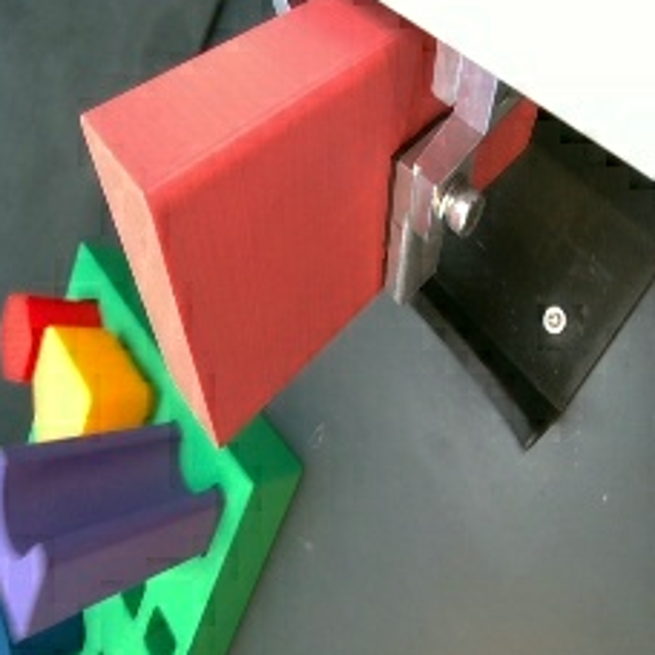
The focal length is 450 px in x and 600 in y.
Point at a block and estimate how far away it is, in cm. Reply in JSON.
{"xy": [87, 383], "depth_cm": 26.7}
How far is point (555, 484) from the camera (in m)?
0.220
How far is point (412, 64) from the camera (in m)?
0.112
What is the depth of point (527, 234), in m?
0.223
